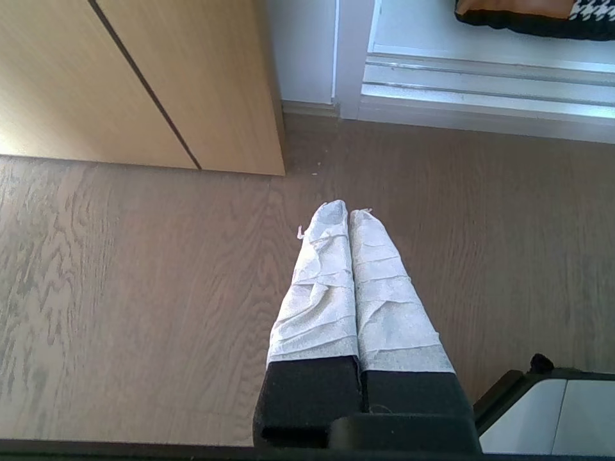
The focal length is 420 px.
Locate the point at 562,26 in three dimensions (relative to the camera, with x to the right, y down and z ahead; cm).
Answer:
(44.1, -35.4, 72.7)

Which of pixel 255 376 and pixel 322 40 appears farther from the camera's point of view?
pixel 255 376

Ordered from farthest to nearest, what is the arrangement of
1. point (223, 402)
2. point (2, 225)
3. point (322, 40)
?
point (2, 225)
point (223, 402)
point (322, 40)

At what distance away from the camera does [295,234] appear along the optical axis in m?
0.774

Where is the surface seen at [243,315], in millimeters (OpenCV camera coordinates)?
(-113, 151, 734)

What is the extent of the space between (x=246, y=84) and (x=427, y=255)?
17.59 inches

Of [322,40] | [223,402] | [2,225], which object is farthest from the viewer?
[2,225]

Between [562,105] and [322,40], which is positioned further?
[562,105]

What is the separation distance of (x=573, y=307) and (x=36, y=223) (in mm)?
997

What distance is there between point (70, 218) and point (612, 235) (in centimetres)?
101.6

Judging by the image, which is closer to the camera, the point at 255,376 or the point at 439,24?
the point at 255,376

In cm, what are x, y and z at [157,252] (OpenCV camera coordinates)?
(-27.6, 4.1, 76.6)

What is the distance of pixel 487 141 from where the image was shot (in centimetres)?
83.3

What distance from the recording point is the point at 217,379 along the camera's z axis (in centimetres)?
70.3

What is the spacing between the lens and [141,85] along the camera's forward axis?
1.763ft

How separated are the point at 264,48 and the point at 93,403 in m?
0.628

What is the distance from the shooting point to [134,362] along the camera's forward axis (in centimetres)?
71.1

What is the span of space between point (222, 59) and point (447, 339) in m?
0.569

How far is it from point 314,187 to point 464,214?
11.26 inches

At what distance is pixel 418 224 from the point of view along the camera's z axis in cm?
78.3

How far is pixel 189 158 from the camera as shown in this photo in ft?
2.436

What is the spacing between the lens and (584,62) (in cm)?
79.3

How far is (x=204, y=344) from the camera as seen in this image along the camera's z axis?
719 mm
